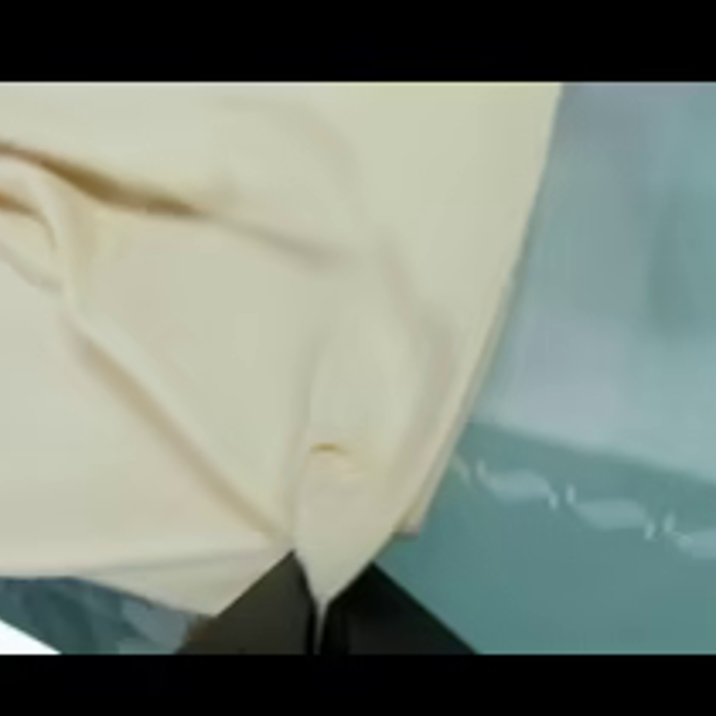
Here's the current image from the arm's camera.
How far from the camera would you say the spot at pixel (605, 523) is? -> 277 millimeters.
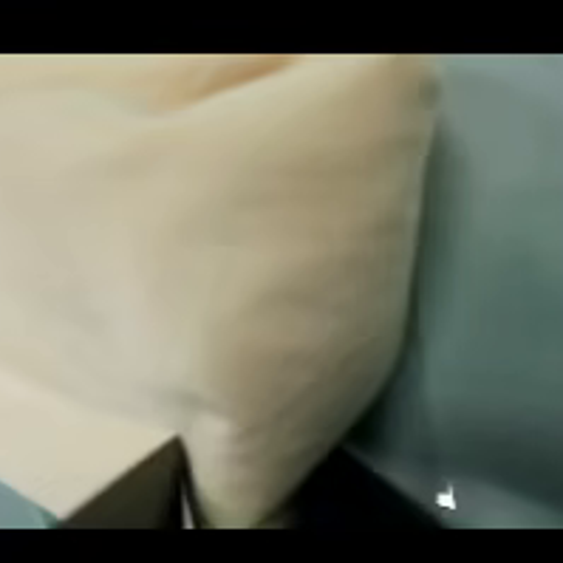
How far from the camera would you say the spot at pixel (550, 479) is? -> 128 millimeters.
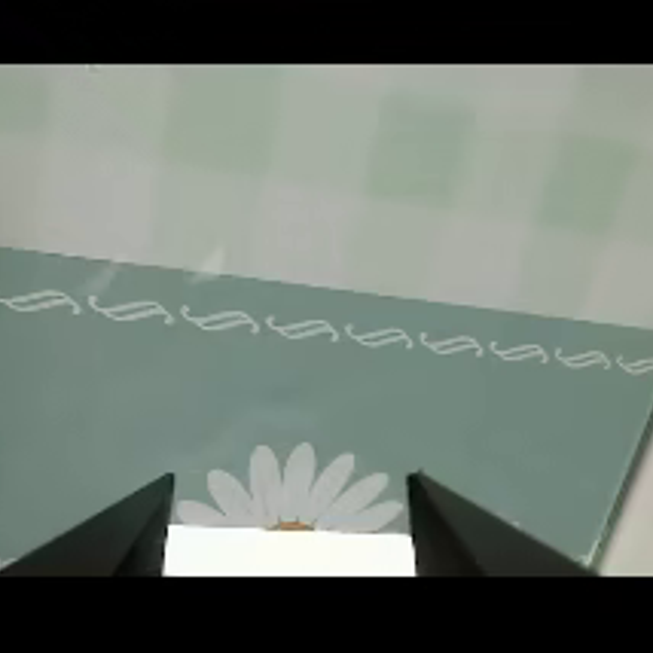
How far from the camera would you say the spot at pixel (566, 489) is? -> 376 millimeters.
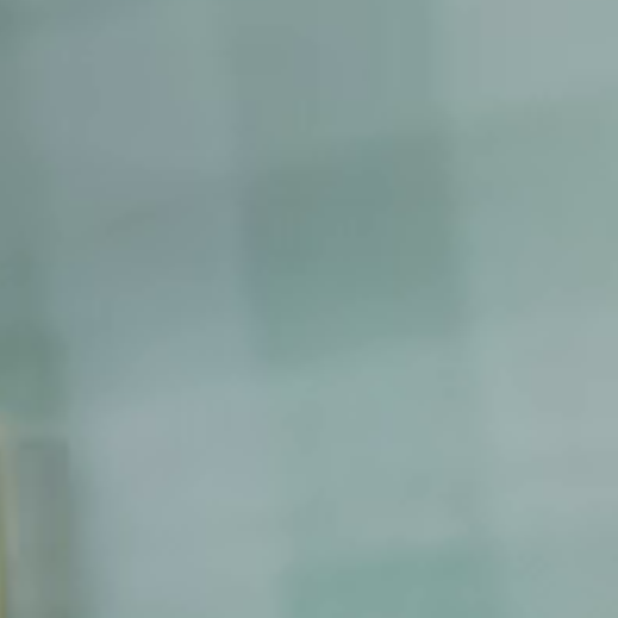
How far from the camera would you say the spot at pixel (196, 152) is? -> 278 millimeters.
